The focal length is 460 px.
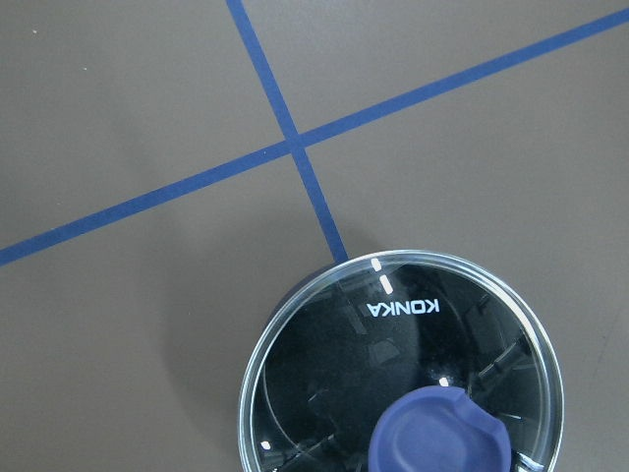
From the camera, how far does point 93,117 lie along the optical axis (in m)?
0.306

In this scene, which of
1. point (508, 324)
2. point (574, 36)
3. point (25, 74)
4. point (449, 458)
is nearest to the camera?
point (449, 458)

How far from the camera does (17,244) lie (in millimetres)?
301

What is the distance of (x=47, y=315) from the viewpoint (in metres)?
0.303

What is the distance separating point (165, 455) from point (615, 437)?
0.336 metres

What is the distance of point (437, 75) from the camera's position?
33.2 cm

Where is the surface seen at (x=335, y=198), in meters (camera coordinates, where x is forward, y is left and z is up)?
(0.325, -0.015, 0.028)

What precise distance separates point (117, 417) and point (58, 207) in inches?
5.76

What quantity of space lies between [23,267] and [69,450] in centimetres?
12.7

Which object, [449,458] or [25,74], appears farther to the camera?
[25,74]

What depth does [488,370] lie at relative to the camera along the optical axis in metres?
0.258

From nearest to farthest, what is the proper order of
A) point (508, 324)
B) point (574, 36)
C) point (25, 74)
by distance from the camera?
point (508, 324)
point (25, 74)
point (574, 36)

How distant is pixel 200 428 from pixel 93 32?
0.912 ft

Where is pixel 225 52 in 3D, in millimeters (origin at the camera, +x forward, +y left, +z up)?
(315, 61, 128)

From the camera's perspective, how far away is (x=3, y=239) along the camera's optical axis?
0.984ft

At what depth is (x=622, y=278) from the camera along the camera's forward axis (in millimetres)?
349

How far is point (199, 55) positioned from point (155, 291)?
0.539ft

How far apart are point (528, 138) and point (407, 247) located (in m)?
0.123

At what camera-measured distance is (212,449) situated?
315 millimetres

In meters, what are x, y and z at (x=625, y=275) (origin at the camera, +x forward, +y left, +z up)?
(0.350, -0.239, -0.029)

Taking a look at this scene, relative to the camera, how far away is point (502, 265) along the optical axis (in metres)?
0.339

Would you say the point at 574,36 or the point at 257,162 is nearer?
the point at 257,162

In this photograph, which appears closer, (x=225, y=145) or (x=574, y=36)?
(x=225, y=145)
